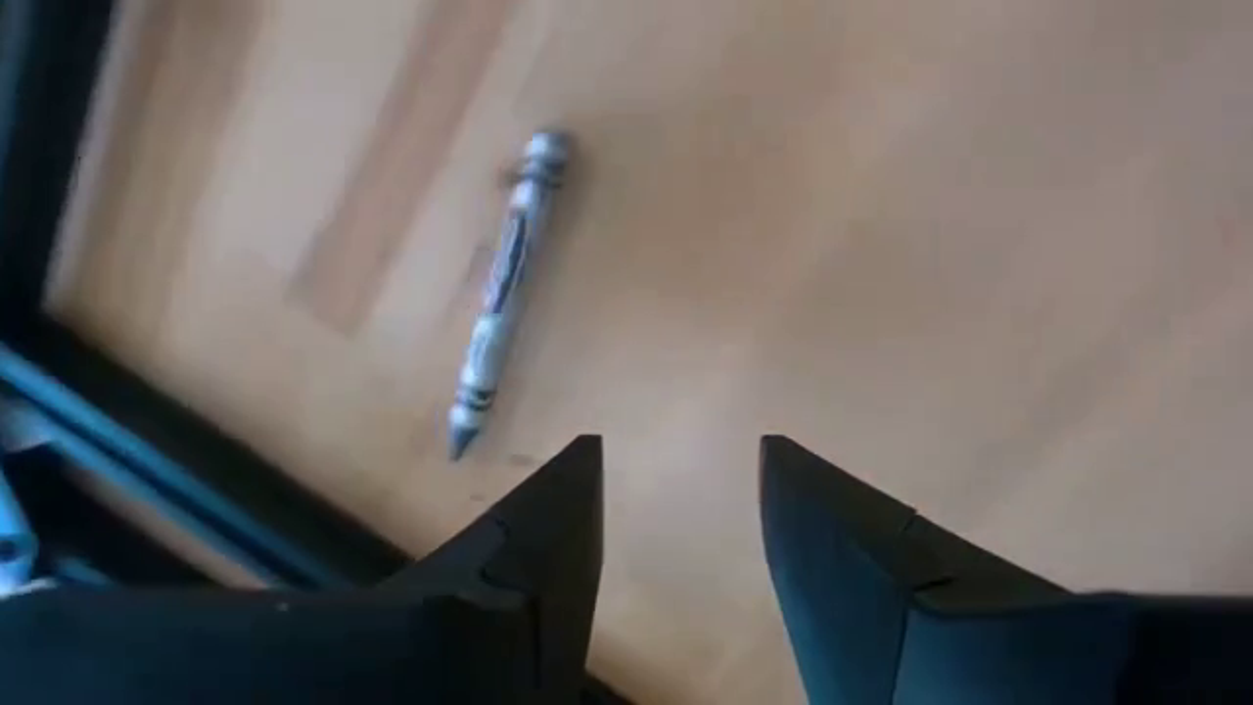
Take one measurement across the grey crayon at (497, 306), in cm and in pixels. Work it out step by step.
Physical size ~ 9.1 cm
Edge pixels: (452, 456), (551, 132)
Apparent size = sqrt((551 - 452)**2 + (456 - 132)**2) = 339 px
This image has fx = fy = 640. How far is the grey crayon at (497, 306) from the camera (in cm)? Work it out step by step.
Depth = focal length * physical size / apparent size = 640 * 9.1 / 339 = 17.2 cm
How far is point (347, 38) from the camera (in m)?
0.151
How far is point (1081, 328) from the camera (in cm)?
14.0
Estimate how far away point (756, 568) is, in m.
0.172
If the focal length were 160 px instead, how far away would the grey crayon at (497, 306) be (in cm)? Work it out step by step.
Depth = focal length * physical size / apparent size = 160 * 9.1 / 339 = 4.3 cm
